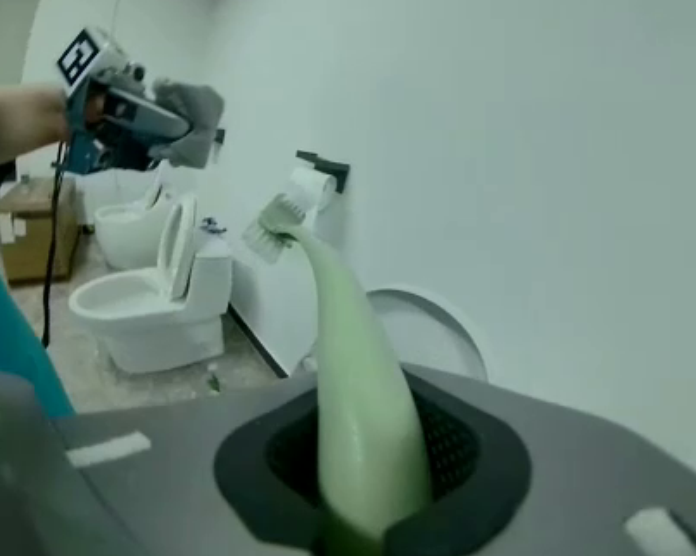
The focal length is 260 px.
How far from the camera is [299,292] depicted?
104.9 centimetres

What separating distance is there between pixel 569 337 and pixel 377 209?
0.59 m

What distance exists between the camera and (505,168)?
1.501 feet

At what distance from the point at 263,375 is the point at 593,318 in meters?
1.34

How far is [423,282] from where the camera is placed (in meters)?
0.68

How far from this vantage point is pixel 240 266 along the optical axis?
4.496ft

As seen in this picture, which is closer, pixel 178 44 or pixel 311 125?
pixel 311 125

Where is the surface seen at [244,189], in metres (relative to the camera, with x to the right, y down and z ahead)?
(-0.521, -0.422, 1.208)

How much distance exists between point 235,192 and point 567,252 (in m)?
1.41

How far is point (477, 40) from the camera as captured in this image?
0.40 meters

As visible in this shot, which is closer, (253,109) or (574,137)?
(574,137)

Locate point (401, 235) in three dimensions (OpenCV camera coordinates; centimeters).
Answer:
(14.5, -11.4, 68.9)

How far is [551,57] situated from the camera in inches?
12.18

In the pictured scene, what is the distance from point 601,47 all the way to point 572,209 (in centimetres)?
35.1

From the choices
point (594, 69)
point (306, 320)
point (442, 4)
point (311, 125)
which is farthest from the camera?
point (306, 320)

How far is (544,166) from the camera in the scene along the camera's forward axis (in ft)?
1.31

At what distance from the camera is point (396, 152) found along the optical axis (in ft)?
2.10

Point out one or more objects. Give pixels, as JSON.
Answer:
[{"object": "brush handle", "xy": [358, 392]}]
